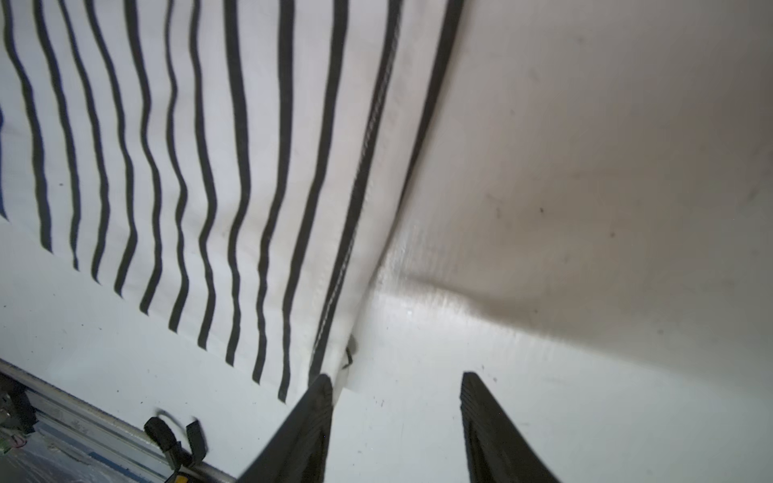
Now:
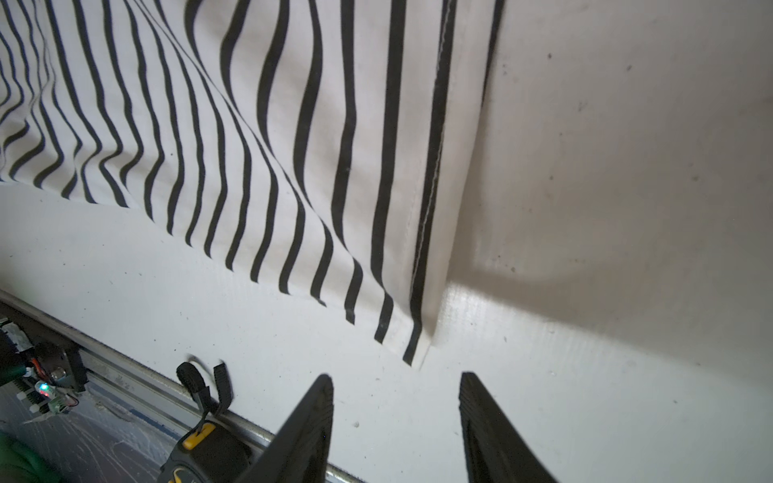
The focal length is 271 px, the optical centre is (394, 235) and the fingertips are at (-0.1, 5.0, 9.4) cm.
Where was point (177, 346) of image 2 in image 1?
[144, 400]
